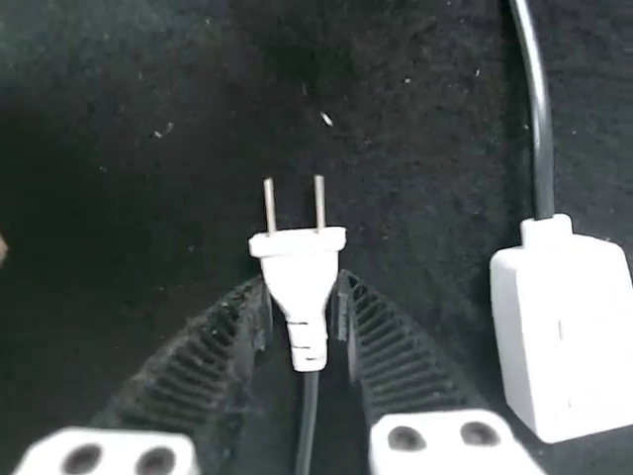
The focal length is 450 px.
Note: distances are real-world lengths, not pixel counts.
Between pixel (355, 154) and pixel (507, 319), the distance is 5.9cm.
The white two-prong plug at (297, 249) has a depth from the camera of 11.5cm.
Between the white outlet socket at (562, 337) and the white two-prong plug at (297, 249), the distance is 6.9cm.
By my estimate, the white outlet socket at (562, 337) is 11.0cm from the camera.
